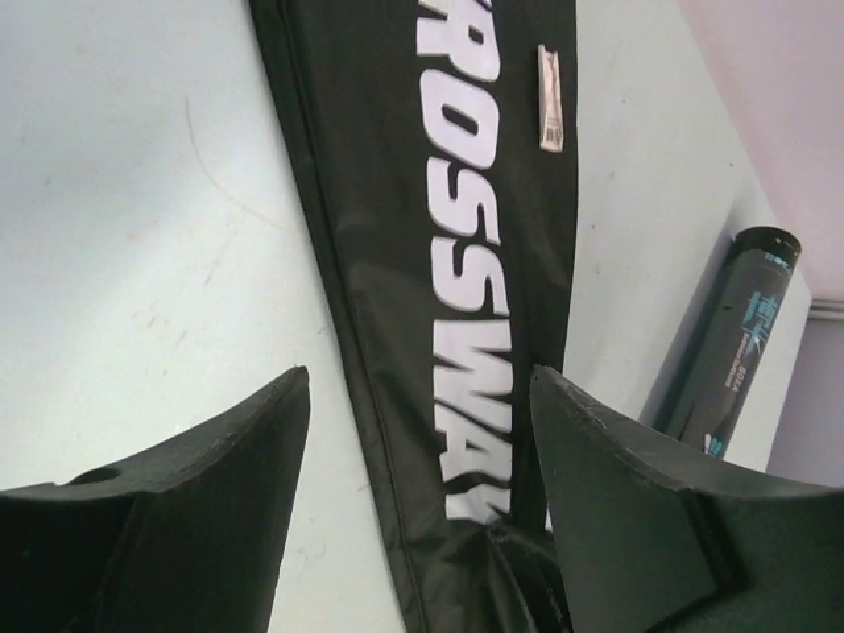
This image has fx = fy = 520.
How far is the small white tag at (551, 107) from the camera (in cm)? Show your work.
True size ~ 6.7 cm
Edges: (550, 51), (552, 150)
Size in pixels = sqrt((552 - 550)**2 + (150 - 51)**2) = 99 px
Depth = focal length * true size / size in pixels = 520 * 6.7 / 99 = 35.2 cm
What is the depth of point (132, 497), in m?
0.061
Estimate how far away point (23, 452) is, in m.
0.201
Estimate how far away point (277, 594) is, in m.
0.278
